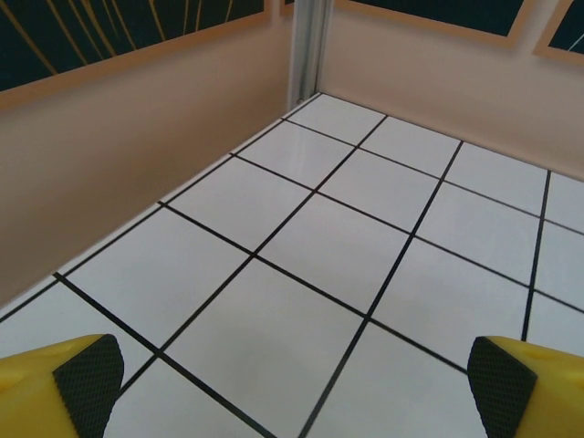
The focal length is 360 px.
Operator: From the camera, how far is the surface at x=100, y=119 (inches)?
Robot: 11.3 in from the camera.
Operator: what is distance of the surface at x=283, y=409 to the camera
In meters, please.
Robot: Estimated at 0.207 m.
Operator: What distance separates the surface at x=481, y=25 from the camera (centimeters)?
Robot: Somewhere near 39.8 cm.
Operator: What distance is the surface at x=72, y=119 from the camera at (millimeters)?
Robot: Around 269 mm.
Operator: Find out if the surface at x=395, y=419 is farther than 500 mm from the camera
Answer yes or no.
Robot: no
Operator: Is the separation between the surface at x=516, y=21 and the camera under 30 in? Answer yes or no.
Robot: yes
